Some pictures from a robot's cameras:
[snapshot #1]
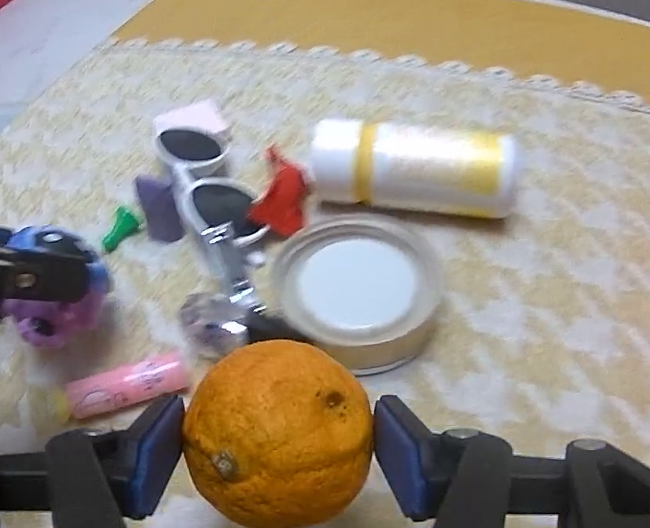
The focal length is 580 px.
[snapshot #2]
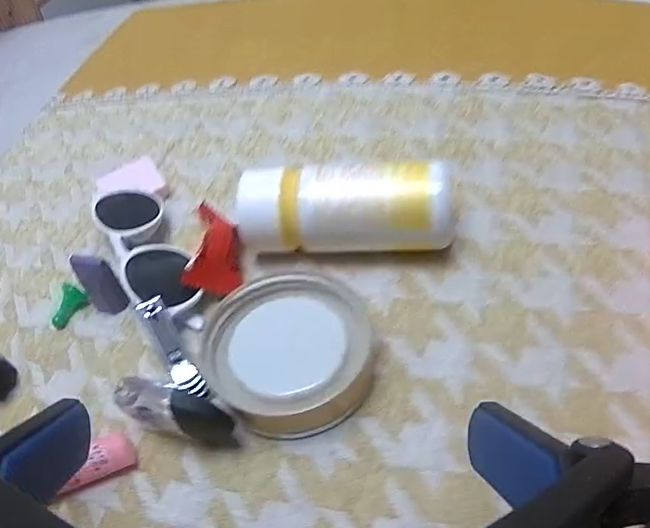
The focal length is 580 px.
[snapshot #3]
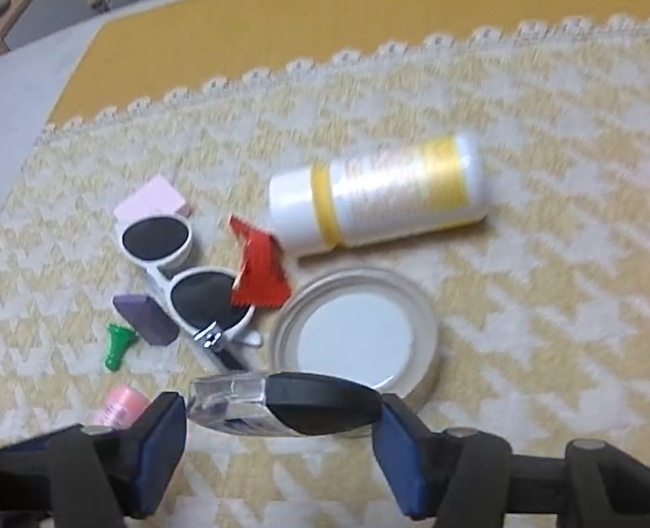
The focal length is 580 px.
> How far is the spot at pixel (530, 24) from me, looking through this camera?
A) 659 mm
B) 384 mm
B
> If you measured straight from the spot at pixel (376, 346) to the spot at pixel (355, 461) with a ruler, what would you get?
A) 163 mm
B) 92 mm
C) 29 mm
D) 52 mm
D
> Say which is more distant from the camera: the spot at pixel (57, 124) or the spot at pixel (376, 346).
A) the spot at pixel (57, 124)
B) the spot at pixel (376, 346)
A
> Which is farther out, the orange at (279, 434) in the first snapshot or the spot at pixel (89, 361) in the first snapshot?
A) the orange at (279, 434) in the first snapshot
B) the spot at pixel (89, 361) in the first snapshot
B
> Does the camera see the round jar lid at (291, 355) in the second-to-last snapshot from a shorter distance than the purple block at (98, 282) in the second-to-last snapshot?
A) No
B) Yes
B
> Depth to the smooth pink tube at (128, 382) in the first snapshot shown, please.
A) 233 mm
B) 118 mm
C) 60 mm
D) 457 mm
A
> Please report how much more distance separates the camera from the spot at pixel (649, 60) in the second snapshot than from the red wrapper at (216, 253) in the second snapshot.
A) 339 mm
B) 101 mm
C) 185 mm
B
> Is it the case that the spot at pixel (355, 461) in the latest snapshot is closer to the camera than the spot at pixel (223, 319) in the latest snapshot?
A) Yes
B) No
A
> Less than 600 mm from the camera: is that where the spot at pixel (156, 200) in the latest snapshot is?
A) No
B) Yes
B
